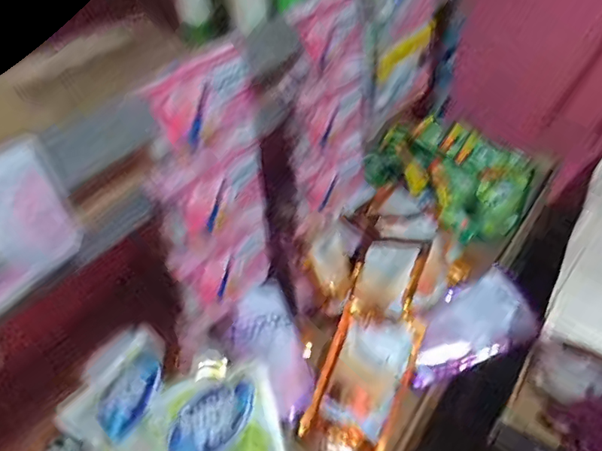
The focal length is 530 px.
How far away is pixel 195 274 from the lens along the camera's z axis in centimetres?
45.7

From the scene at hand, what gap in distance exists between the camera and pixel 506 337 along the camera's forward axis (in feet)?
2.332

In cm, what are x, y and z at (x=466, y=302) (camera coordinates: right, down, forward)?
(22.7, 10.6, 72.1)

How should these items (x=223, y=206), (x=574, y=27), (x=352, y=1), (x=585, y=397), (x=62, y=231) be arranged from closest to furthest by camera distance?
(x=62, y=231) → (x=223, y=206) → (x=352, y=1) → (x=585, y=397) → (x=574, y=27)

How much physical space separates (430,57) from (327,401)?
0.458 meters

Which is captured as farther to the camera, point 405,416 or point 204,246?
point 405,416

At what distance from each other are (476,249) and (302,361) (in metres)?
0.358

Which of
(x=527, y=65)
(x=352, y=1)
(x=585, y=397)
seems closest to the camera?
(x=352, y=1)

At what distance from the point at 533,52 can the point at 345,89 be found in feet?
2.397

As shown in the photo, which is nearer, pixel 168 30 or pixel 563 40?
pixel 168 30

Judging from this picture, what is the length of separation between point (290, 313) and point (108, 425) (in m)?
0.275

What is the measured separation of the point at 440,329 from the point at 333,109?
352 mm

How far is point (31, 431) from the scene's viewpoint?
0.712 metres

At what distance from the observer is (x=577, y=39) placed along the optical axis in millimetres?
974

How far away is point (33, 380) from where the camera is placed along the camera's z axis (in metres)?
0.729

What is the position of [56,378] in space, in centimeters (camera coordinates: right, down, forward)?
(-34.5, 21.6, 74.4)

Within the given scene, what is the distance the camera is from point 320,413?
2.100 ft

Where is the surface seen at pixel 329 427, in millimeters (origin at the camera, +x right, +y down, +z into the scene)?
(34, 240, 625)

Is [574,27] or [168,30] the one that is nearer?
[168,30]

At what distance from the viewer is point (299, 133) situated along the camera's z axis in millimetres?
534

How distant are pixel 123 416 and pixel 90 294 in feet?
0.610

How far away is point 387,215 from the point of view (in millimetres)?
888

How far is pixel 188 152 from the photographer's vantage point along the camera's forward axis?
0.393m
